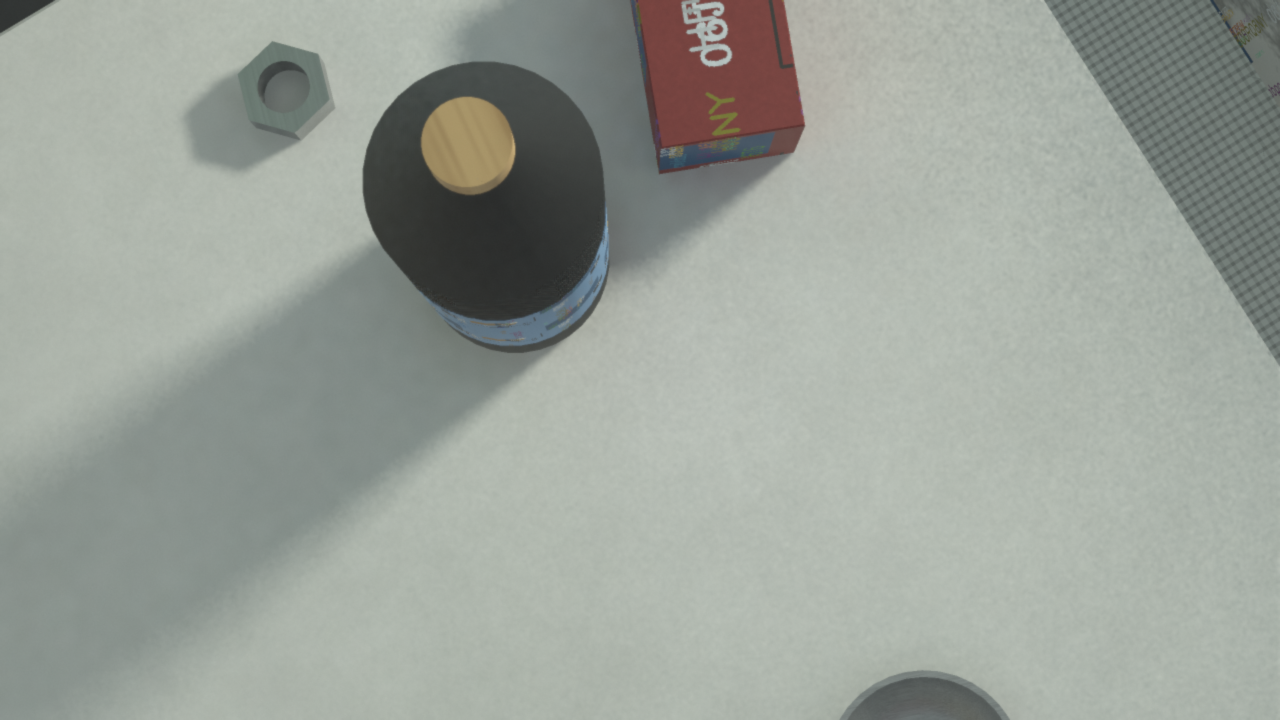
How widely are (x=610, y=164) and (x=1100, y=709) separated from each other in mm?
340

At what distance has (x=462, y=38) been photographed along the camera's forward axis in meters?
1.049

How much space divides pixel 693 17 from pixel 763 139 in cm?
6.3

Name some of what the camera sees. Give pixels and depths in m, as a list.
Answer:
- nut [268,69]: 1.032 m

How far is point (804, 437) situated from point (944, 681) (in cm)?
12.9

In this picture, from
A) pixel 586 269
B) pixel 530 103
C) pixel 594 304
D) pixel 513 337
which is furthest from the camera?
pixel 594 304

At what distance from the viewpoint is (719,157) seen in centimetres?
102.3

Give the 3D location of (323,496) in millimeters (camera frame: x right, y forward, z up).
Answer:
(-147, 1031, -63)

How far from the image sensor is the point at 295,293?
103.9 cm

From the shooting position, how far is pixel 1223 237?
1.777 metres

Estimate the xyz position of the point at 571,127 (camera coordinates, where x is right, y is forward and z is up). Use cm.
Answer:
(-2.5, 79.7, 8.3)

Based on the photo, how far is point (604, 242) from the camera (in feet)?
2.999

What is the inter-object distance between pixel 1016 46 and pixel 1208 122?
2.581 ft

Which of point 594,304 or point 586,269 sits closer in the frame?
point 586,269

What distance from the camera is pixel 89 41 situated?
1048mm

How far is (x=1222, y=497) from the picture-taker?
1.033 m

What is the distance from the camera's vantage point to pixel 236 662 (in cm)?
102.5

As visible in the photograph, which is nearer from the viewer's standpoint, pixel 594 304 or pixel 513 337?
pixel 513 337
